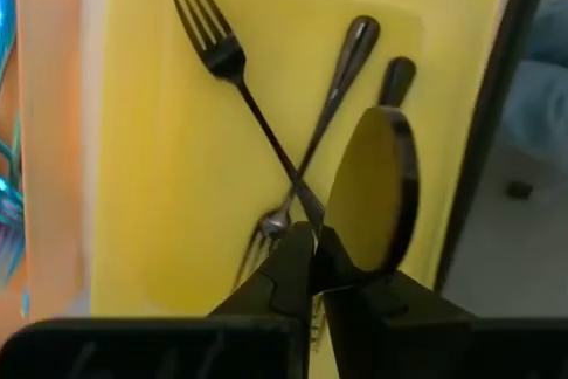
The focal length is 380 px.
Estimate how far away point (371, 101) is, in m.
0.252
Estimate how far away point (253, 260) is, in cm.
27.0
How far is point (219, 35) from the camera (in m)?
0.230
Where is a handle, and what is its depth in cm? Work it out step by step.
Pixel: (396, 77)
Edge pixels: (383, 78), (410, 85)
Span in pixels = √((410 - 383)² + (85 - 78)²) = 28 px
Real span ≈ 1.8 cm
Depth = focal length × real span / span in pixels = 380 × 1.8 / 28 = 24.4 cm
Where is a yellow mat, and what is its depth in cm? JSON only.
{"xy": [150, 133], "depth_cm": 25.4}
